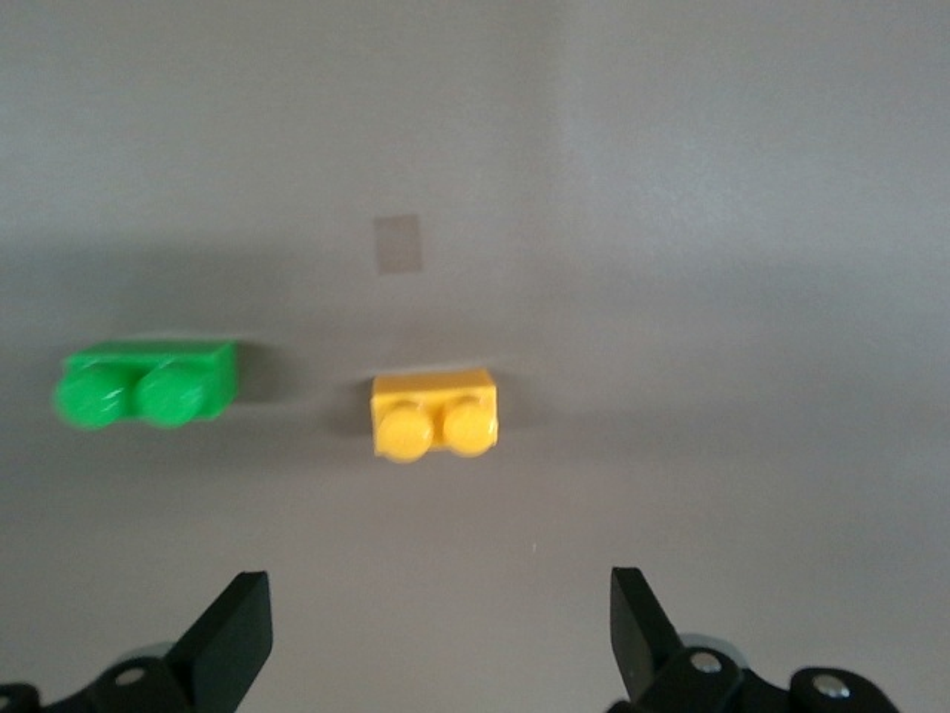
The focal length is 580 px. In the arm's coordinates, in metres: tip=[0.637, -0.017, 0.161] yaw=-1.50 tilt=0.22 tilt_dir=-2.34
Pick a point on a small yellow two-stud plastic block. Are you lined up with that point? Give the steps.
Small yellow two-stud plastic block: pixel (423, 412)
Where the gripper would land: (420, 427)
Error right in the picture ~ 0.002 m
Error up in the picture ~ 0.006 m
Picture right, in the arm's axes = (cos(yaw), sin(yaw)) = (cos(-1.50), sin(-1.50)) = (0.071, -0.997)
Picture up, in the arm's axes = (-sin(yaw), cos(yaw)) = (0.997, 0.071)
Move = error right * picture right + error up * picture up = 0.002 * (0.071, -0.997) + 0.006 * (0.997, 0.071) = (0.006, -0.002) m
Target = tip + move = (0.637, -0.017) + (0.006, -0.002) = (0.643, -0.019) m
Length of the move = sqrt(0.006**2 + (-0.002)**2) = 0.006 m
Lined up (within 0.02 m)? 0.006 < 0.02, so yes
